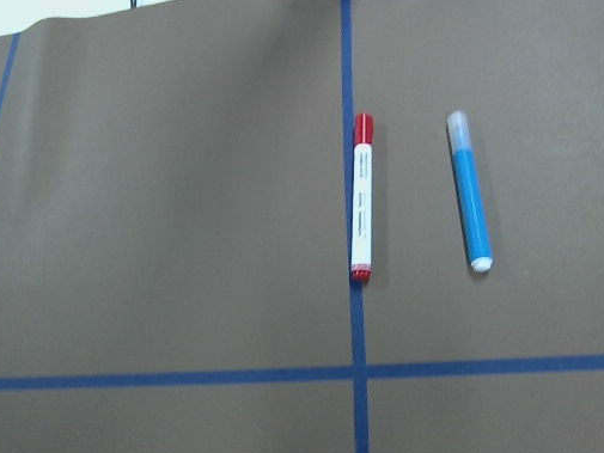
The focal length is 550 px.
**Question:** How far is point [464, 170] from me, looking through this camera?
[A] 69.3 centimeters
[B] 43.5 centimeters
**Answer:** [B]

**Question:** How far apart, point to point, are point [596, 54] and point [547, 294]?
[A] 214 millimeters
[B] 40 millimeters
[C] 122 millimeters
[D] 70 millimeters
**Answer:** [A]

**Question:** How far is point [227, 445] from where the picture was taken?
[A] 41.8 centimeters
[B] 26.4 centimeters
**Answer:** [A]

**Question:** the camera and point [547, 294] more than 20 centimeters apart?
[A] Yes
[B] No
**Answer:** [A]

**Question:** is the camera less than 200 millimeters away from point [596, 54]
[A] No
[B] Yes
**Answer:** [A]

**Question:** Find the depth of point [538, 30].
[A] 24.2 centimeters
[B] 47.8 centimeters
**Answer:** [B]

